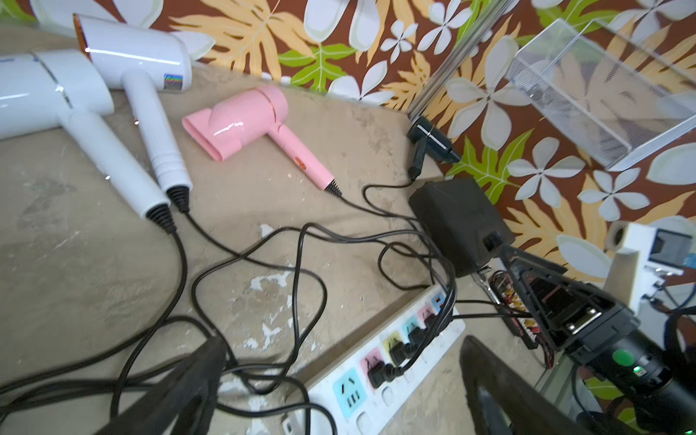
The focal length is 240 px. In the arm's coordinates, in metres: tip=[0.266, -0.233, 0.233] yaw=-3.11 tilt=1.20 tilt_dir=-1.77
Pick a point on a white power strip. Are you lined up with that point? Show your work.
White power strip: pixel (361, 406)
Spot straight below the gripper: (239, 393)
Gap right in the image ~ 0.126 m
Gap up in the image ~ -0.010 m
Image right, in the arm's axes = (cos(yaw), sin(yaw)) = (cos(-3.11), sin(-3.11)) = (-1.000, -0.032)
Image up, in the arm's axes = (-sin(yaw), cos(yaw)) = (0.032, -1.000)
Move = gap right * image right + gap up * image up = 0.126 * (-1.000, -0.032) + (-0.010) * (0.032, -1.000) = (-0.126, 0.006) m
New position = tip + move = (0.266, -0.233) + (-0.126, 0.006) = (0.140, -0.227) m
Distance to move = sqrt((-0.126)**2 + 0.006**2) = 0.126 m
Lined up (within 0.02 m)? 0.126 >= 0.02, so no
